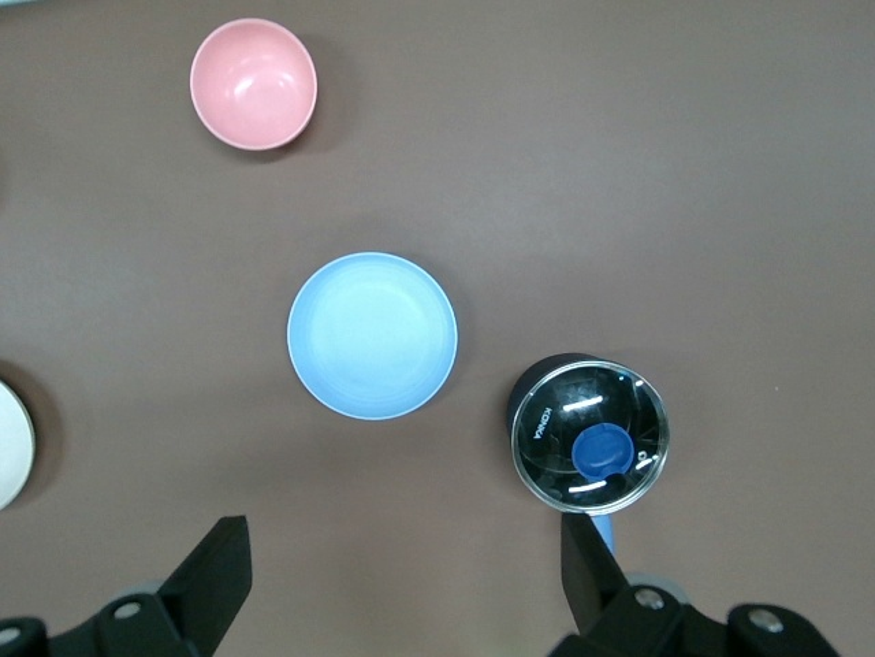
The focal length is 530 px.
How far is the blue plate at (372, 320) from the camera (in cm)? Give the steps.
Actual span ~ 19.9 cm
Edges: (313, 276), (432, 396)
Span in pixels = sqrt((432 - 313)**2 + (396 - 276)**2) = 169 px
Distance = focal length * actual span / span in pixels = 530 * 19.9 / 169 = 62.4 cm
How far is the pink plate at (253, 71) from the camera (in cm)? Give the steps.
Actual span ~ 13.7 cm
Edges: (190, 84), (316, 84)
Span in pixels = 316 - 190 = 126 px
Distance = focal length * actual span / span in pixels = 530 * 13.7 / 126 = 57.6 cm
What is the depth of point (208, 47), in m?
0.58
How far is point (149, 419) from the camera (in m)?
0.66
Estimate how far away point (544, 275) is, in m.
0.64
